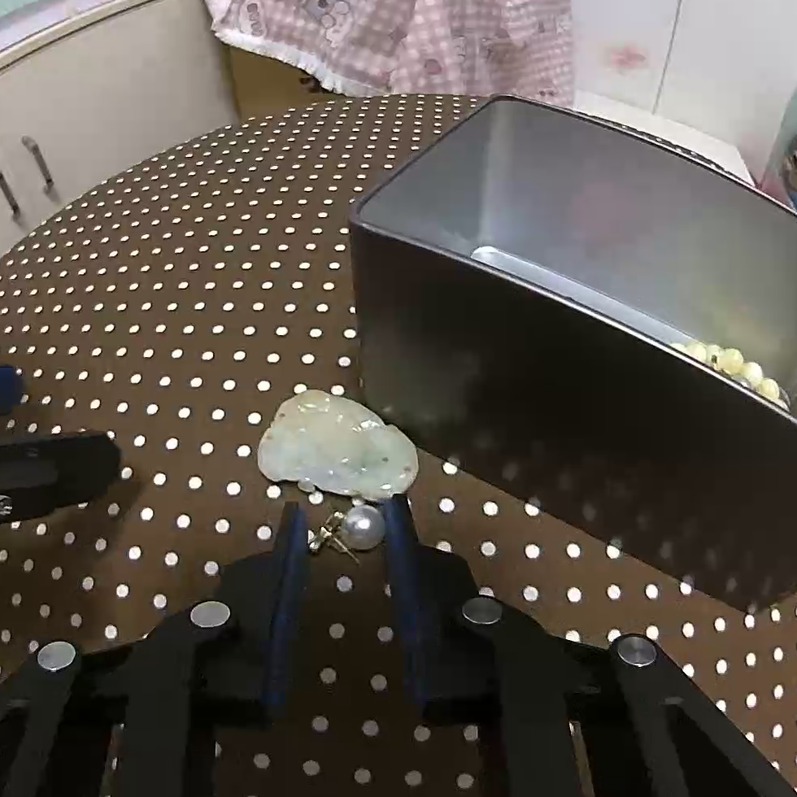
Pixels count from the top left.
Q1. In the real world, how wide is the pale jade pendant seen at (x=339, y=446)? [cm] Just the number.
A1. 2.7

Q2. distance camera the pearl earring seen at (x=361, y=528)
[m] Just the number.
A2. 0.121

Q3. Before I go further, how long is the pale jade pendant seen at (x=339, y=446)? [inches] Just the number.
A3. 1.7

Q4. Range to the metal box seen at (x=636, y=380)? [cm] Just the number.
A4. 7.8

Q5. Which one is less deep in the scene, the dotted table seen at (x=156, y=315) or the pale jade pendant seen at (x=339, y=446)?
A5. pale jade pendant

